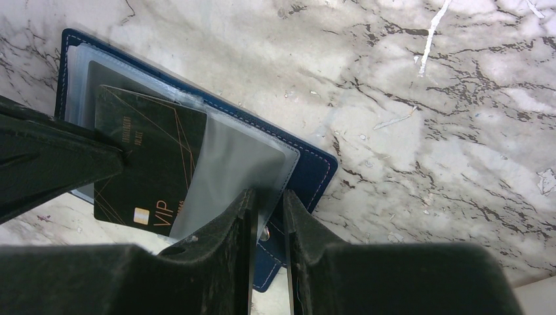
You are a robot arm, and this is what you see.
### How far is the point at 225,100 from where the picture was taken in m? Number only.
0.145

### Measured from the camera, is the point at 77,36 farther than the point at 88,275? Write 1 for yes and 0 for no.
1

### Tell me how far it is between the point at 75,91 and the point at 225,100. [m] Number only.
0.086

